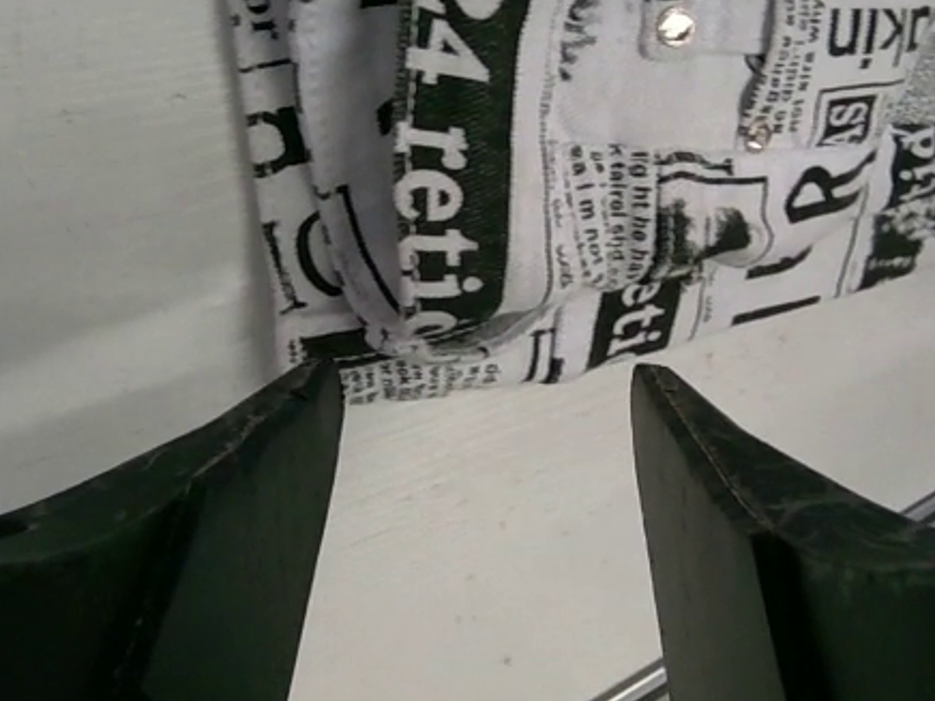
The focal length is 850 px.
Am I, at my fingertips, closer than 3 centimetres to the cloth at [631, 61]? Answer: Nope
